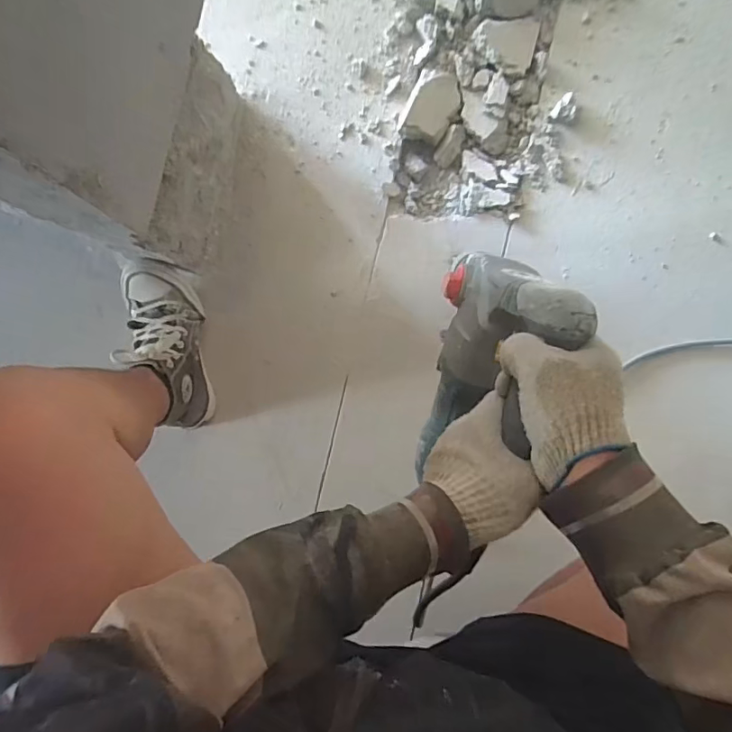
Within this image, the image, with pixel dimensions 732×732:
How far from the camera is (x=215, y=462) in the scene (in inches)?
30.03

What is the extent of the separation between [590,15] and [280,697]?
98.7 centimetres

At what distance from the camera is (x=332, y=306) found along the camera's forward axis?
2.522ft

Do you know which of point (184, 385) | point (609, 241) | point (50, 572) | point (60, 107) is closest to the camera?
point (50, 572)

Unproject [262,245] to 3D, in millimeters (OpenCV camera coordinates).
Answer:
(-162, -189, 786)

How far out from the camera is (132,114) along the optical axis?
0.504 m

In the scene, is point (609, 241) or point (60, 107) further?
point (609, 241)

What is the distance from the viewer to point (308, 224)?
2.596ft

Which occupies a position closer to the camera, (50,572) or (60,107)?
(50,572)

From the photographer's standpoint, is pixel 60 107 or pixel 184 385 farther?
pixel 184 385

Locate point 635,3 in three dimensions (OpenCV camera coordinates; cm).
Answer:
(43.0, -57.8, 79.9)

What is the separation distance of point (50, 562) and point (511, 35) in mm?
902

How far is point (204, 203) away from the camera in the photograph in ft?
2.428

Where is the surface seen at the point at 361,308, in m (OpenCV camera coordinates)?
(-0.008, -0.087, 0.765)

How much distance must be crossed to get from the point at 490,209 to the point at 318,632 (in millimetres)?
654

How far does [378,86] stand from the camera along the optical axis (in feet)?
2.629

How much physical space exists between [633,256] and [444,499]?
0.594m

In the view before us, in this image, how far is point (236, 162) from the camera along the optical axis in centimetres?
79.6

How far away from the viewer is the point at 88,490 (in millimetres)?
317

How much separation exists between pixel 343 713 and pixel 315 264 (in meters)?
0.598

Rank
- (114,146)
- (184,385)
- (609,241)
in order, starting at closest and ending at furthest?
(114,146) → (184,385) → (609,241)

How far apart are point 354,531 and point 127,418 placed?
22.1 centimetres

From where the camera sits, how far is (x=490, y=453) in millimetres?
362
